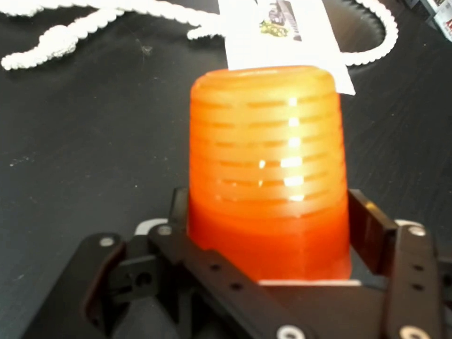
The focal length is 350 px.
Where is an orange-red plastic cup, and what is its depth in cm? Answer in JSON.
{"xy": [268, 204], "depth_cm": 12.6}
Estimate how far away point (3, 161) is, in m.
0.205
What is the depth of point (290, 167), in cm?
12.5
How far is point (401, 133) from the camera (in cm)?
32.7
